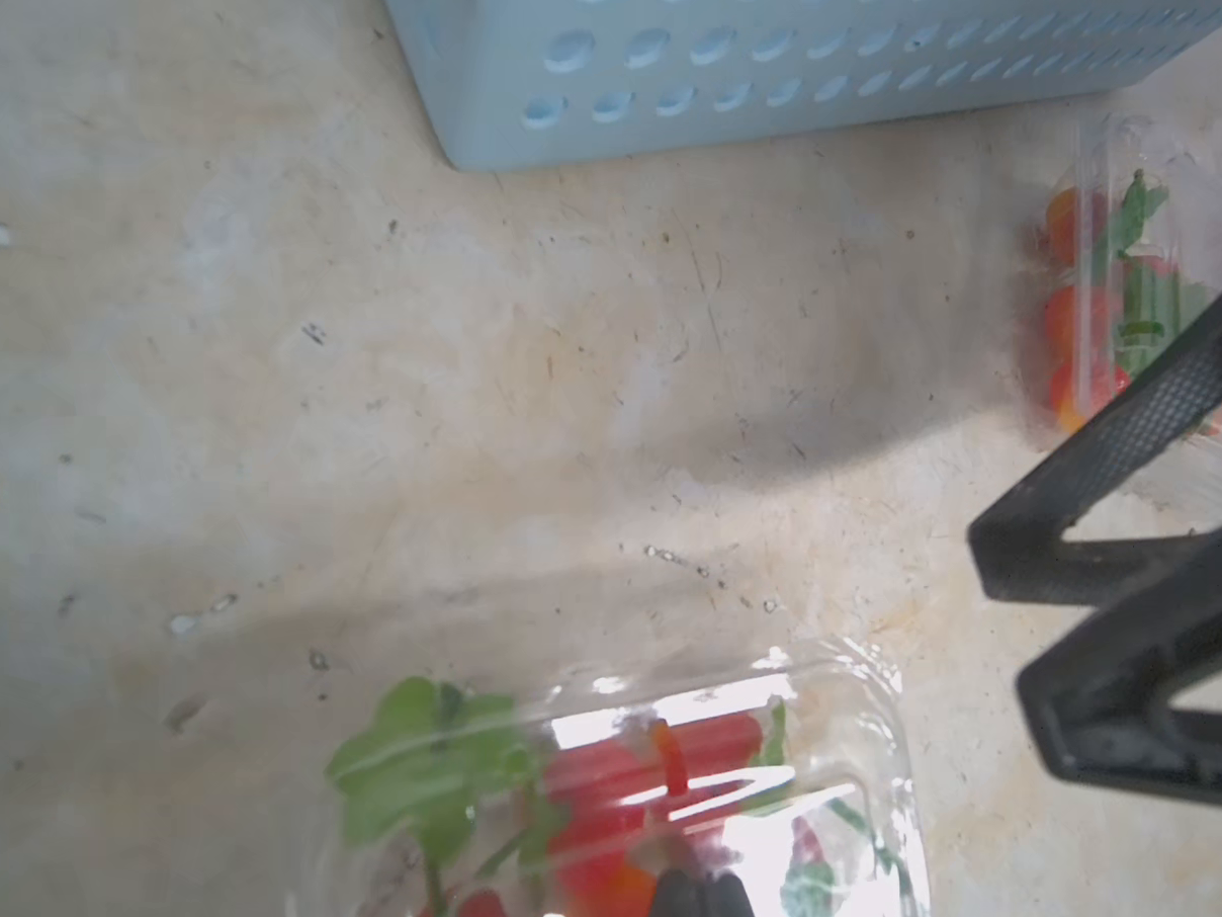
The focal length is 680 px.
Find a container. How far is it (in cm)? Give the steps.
Pixel: (720, 753)
Opposite edges: (291, 892), (922, 858)
Span in pixels = √((922 - 291)² + (892 - 858)²) = 632 px
Actual span ≈ 13.1 cm
Distance from the camera = focal length × actual span / span in pixels = 680 × 13.1 / 632 = 14.1 cm
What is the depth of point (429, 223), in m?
0.132
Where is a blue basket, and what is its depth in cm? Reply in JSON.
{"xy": [619, 6], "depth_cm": 10.4}
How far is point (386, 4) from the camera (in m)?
0.129
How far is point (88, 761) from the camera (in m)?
0.099
